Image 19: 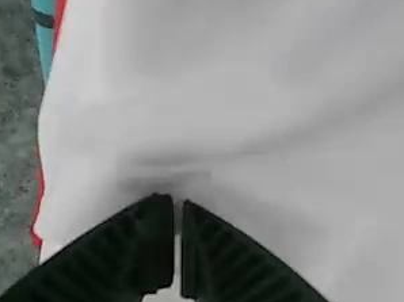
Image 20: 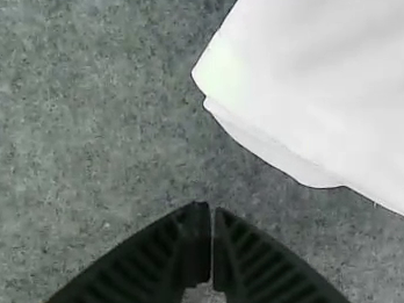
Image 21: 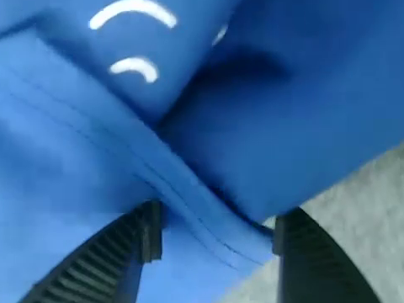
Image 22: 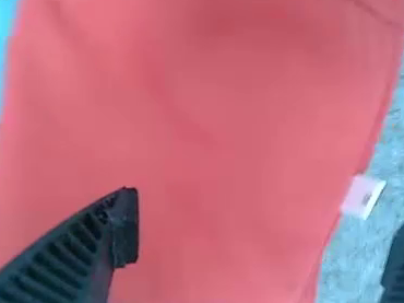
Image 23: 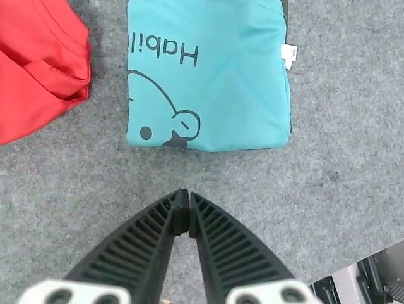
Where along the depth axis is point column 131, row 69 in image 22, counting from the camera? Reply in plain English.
About 18.8 cm from the camera.

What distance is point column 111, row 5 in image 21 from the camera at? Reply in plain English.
10.2 cm.

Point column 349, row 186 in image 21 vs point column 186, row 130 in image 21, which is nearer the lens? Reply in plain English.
Should be point column 186, row 130 in image 21.

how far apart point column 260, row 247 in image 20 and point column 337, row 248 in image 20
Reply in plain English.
Straight line: 14.7 cm.

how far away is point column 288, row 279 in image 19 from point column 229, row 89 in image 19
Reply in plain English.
They're about 4.8 cm apart.

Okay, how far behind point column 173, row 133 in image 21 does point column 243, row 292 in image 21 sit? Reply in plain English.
Approximately 3.8 cm.

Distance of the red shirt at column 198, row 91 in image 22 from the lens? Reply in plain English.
The red shirt at column 198, row 91 in image 22 sits about 19.2 cm away.

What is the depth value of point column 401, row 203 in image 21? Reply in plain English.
14.6 cm or so.

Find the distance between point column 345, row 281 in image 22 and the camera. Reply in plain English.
28.3 cm.

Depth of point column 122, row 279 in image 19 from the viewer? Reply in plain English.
Roughly 10.8 cm from the viewpoint.

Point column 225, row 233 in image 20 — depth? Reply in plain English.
I'd say 12.2 cm.

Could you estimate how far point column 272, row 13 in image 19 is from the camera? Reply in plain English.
The camera is 13.2 cm from point column 272, row 13 in image 19.

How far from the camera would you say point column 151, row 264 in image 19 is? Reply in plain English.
I'd estimate 12.0 cm.

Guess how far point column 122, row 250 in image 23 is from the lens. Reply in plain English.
9.2 cm, roughly.

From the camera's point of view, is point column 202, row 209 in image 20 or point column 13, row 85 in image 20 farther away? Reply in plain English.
Point column 13, row 85 in image 20 is the more distant one.

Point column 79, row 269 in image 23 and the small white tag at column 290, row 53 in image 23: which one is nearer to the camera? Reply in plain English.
Point column 79, row 269 in image 23 is nearer.

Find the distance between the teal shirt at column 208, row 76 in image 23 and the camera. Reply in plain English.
26.4 cm, roughly.

